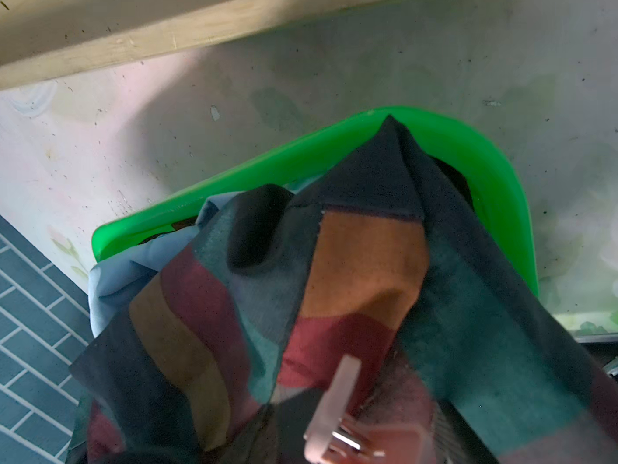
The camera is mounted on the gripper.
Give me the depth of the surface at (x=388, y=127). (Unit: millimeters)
96
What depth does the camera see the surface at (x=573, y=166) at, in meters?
0.178
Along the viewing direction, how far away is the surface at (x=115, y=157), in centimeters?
37.8
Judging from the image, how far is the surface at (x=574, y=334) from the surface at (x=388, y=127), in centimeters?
28.8
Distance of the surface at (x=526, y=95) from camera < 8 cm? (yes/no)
no
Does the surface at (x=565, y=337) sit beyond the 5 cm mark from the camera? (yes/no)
yes
